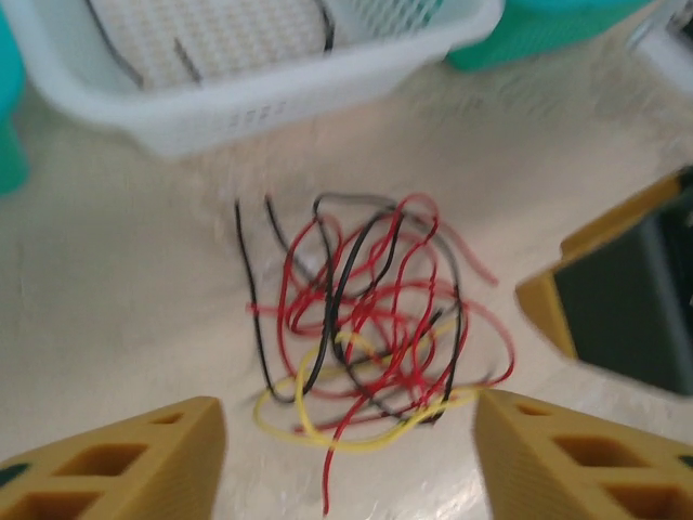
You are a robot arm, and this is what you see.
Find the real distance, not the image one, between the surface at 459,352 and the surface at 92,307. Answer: approx. 23.0 cm
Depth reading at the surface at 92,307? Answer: approx. 24.7 cm
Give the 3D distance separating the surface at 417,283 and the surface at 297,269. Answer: approx. 8.6 cm
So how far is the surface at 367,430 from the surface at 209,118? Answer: approx. 20.7 cm
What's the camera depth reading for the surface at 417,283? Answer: approx. 30.2 cm
